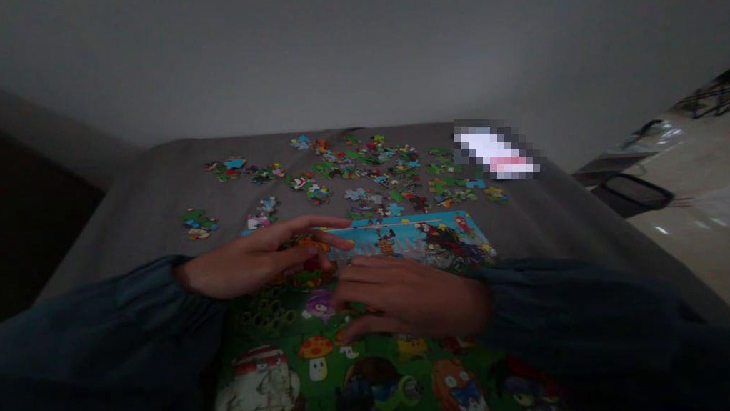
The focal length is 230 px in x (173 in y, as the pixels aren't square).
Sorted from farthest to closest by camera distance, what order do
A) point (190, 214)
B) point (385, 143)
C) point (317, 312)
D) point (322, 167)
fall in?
point (385, 143)
point (322, 167)
point (190, 214)
point (317, 312)

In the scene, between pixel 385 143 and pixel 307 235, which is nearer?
pixel 307 235

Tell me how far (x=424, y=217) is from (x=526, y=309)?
0.551ft

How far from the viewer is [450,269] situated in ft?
0.885

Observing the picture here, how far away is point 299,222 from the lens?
205mm

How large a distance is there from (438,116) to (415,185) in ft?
0.820

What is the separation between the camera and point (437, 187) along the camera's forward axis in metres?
0.363

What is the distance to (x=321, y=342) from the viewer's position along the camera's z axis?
20.3 cm

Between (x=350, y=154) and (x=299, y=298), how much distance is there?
0.996 ft

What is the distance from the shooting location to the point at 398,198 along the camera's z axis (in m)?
0.343

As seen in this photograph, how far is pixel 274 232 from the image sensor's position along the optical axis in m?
0.185

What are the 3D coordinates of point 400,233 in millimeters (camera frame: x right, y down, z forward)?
(44, 48, 299)

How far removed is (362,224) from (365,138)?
0.241 m

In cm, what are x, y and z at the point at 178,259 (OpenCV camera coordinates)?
(-13.6, 5.2, 15.6)

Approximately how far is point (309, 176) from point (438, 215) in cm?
20.7

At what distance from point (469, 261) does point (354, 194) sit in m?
0.185

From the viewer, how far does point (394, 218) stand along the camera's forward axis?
1.035ft

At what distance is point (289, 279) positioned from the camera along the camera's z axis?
0.241m

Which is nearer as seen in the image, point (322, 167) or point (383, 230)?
point (383, 230)

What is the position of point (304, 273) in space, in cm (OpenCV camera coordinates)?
(-6.7, 10.0, 24.7)

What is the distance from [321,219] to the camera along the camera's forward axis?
0.218 meters

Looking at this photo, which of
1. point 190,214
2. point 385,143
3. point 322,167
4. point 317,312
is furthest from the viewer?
point 385,143

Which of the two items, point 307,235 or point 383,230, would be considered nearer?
point 307,235
